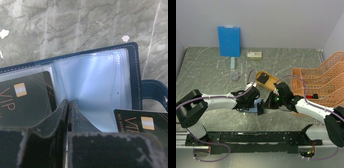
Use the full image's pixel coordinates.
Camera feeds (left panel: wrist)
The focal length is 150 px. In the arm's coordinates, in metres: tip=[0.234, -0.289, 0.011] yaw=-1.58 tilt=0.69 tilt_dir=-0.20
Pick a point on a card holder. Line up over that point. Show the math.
Card holder: at (134, 70)
Where the gripper would land: (68, 100)
Error right in the image ≈ 0.065 m
Error up in the image ≈ 0.033 m
Image right, in the arm's axes = (cos(yaw), sin(yaw)) = (cos(-1.58), sin(-1.58)) = (-0.009, -1.000)
Image up, in the arm's axes = (-sin(yaw), cos(yaw)) = (1.000, -0.009)
Move = error right × image right + error up × image up = 0.065 × (-0.009, -1.000) + 0.033 × (1.000, -0.009) = (0.032, -0.065) m
Target = tip + move = (0.234, -0.289) + (0.032, -0.065) = (0.266, -0.354) m
Length of the move = √(0.032² + (-0.065)²) = 0.072 m
Lined up before the move (within 0.02 m)? 0.072 ≥ 0.02, so no
